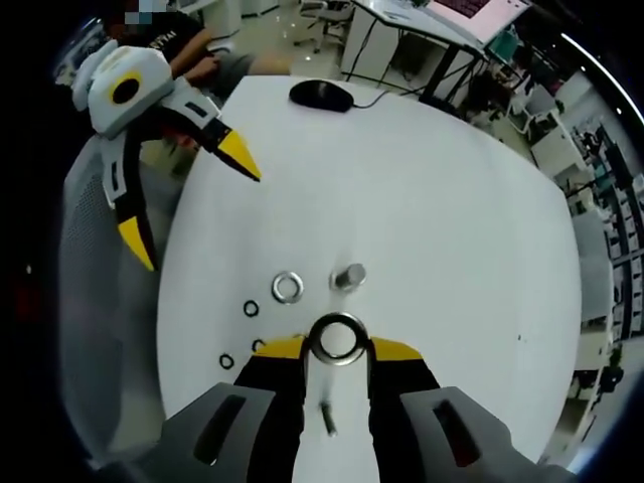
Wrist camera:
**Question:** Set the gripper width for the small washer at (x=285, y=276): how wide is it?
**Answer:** 3.5 centimetres

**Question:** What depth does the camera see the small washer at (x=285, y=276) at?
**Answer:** 23.1 centimetres

